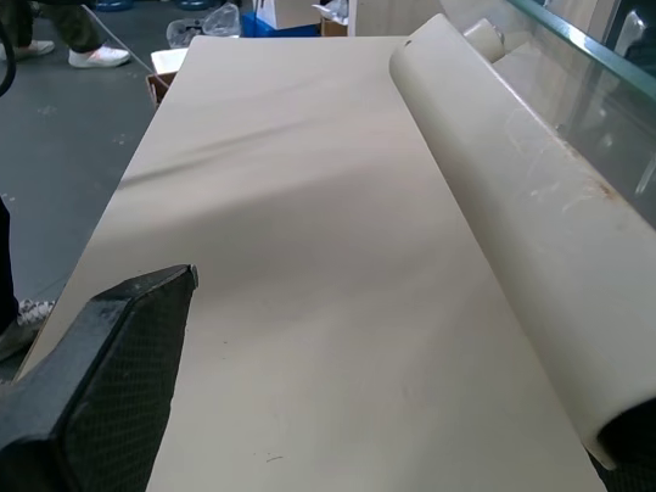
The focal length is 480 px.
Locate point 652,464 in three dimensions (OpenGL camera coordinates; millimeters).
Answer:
(43, -29, -62)

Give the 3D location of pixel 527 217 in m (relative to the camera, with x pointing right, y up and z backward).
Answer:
(0.034, 0.005, -0.080)

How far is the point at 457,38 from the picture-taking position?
121mm

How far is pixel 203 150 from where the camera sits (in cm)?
35.2

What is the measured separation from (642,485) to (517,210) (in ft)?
0.145

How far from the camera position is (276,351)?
0.678 ft

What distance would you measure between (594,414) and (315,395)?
0.136 meters

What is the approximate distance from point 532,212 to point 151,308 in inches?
2.56

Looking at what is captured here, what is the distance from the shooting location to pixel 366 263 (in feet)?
0.809

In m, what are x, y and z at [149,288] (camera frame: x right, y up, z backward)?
(-0.030, -0.007, -0.080)

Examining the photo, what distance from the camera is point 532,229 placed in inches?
3.11

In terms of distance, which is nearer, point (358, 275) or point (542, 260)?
point (542, 260)

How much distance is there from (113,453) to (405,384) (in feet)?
0.458

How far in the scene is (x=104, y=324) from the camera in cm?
7.0

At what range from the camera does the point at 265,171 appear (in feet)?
1.078

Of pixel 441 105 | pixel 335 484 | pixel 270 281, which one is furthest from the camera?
pixel 270 281

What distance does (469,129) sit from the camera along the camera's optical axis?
0.332 feet

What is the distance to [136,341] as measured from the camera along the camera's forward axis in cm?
7.3

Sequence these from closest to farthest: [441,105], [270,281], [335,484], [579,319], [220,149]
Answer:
1. [579,319]
2. [441,105]
3. [335,484]
4. [270,281]
5. [220,149]

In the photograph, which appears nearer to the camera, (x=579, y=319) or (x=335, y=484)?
(x=579, y=319)

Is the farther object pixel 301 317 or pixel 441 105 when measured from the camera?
pixel 301 317

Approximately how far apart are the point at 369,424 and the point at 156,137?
0.285 meters

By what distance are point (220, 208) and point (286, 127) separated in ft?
0.370
